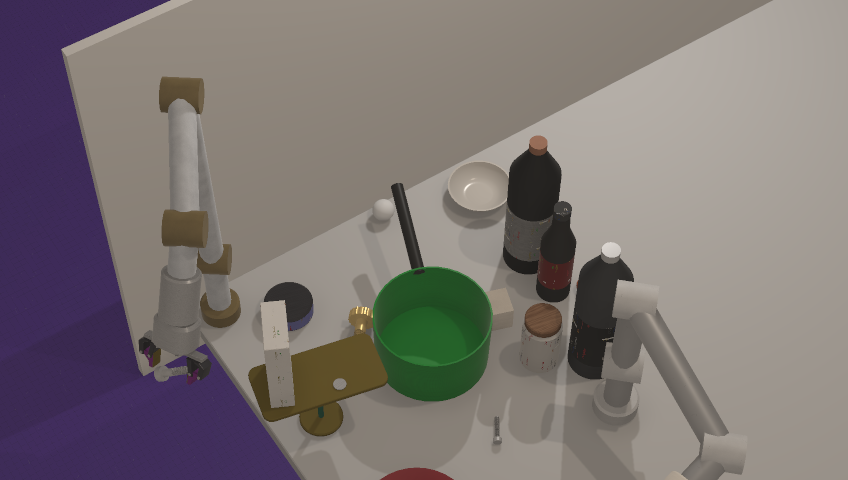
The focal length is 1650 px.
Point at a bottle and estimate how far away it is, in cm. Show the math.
Position in the image: (530, 205)
Edge pixels: (507, 202), (553, 206)
Span in pixels = √((553 − 507)² + (206 − 202)²) = 46 px
True span ≈ 7.8 cm
Distance = focal length × true span ÷ span in pixels = 1650 × 7.8 ÷ 46 = 279.8 cm
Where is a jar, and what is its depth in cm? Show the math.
Position in the image: (541, 338)
Edge pixels: (521, 335), (560, 340)
Span in pixels = √((560 − 521)² + (340 − 335)²) = 39 px
True span ≈ 6.6 cm
Distance = focal length × true span ÷ span in pixels = 1650 × 6.6 ÷ 39 = 279.2 cm
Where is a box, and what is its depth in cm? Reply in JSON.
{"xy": [277, 353], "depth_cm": 247.3}
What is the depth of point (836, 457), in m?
2.703
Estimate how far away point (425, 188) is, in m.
3.033
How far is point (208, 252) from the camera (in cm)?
268.3
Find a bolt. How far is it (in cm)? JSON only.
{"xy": [165, 373], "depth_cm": 240.5}
